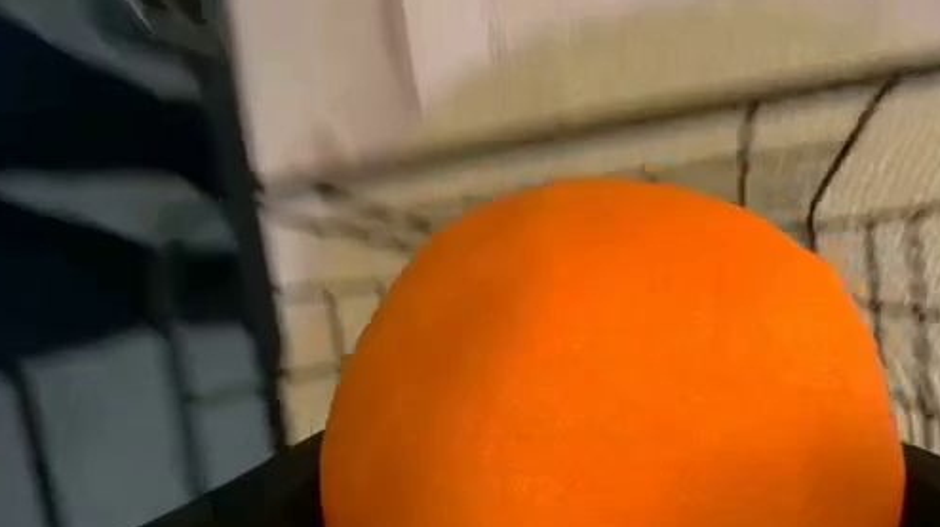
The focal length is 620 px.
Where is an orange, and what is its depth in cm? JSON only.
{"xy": [611, 427], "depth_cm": 6.7}
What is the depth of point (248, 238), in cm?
31.1
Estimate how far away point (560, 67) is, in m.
0.254
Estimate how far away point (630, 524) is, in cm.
6.7
